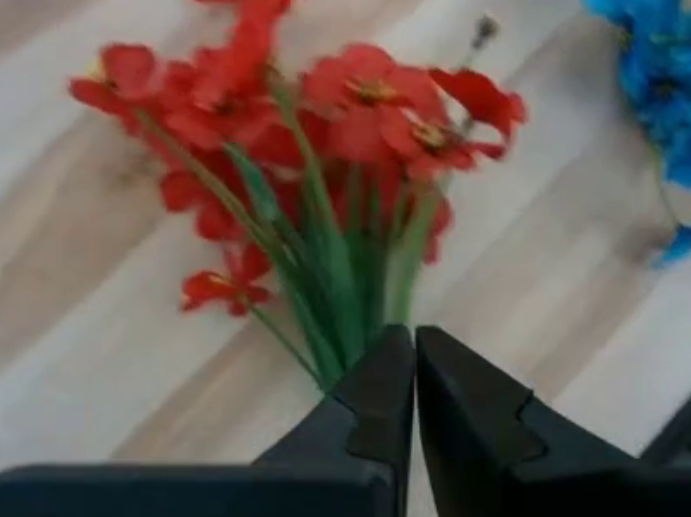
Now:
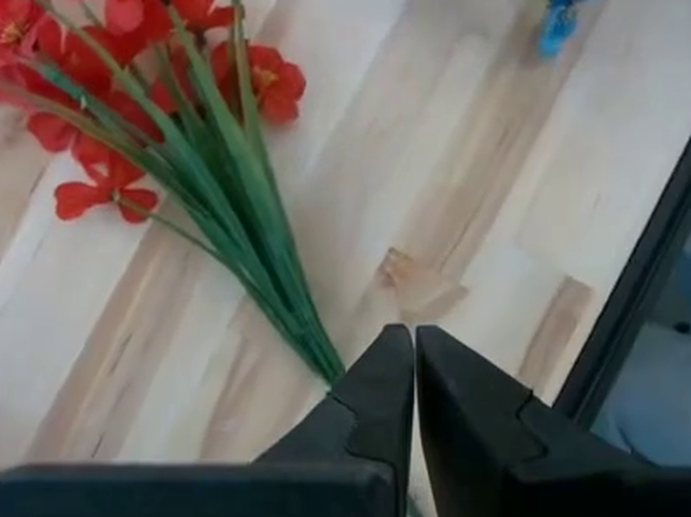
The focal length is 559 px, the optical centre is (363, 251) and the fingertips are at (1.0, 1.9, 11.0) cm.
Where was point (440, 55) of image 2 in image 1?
[572, 230]
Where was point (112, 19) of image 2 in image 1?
[328, 118]
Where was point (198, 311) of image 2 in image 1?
[266, 420]
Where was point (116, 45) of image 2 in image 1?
[320, 144]
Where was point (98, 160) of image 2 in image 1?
[220, 236]
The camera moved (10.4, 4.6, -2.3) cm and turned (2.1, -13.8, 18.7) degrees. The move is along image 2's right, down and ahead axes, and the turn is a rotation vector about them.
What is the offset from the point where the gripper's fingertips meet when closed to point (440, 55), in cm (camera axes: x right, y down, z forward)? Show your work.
Same point in image 1: (572, 230)
Lens distortion: small
Corrected for the turn = (572, 230) rotated by (-2.1, 13.8, -18.7) degrees = (723, 151)
Parallax in x = 723 - 440 = 283 px
Pixels from centre = 723 - 363 = 360 px
Depth = (focal length * move right - pixels from centre * move ahead) / parallax = (559 * 10.4 - 360 * (-2.3)) / 283 = (5813.6 - (-828)) / 283 = 6641.6 / 283 = 23.5 cm
Right of the camera = (x - centre x) * depth / focal length = (440 - 363) * 23.5 / 559 = 3.2 cm
Down from the camera = (y - centre y) * depth / focal length = (55 - 251) * 23.5 / 559 = -8.2 cm
From the fingertips = (right, down, depth) - fingertips = (3.2, -8.2, 23.5) - (1.0, 1.9, 11.0) = (2.2, -10.1, 12.5) cm
If I closed now, would that point be between the fingertips? no
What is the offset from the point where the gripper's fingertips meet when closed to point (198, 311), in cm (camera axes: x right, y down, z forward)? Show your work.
Same point in image 1: (266, 420)
Lens distortion: small
Corrected for the turn = (266, 420) rotated by (-2.1, 13.8, -18.7) degrees = (462, 443)
Parallax in x = 462 - 198 = 264 px
Pixels from centre = 462 - 363 = 99 px
Depth = (focal length * move right - pixels from centre * move ahead) / parallax = (559 * 10.4 - 99 * (-2.3)) / 264 = (5813.6 - (-227.7)) / 264 = 6041.3 / 264 = 22.9 cm
Right of the camera = (x - centre x) * depth / focal length = (198 - 363) * 22.9 / 559 = -6.8 cm
Down from the camera = (y - centre y) * depth / focal length = (311 - 251) * 22.9 / 559 = 2.5 cm
From the fingertips = (right, down, depth) - fingertips = (-6.8, 2.5, 22.9) - (1.0, 1.9, 11.0) = (-7.8, 0.6, 11.9) cm
If I closed now, would that point be between the fingertips? no
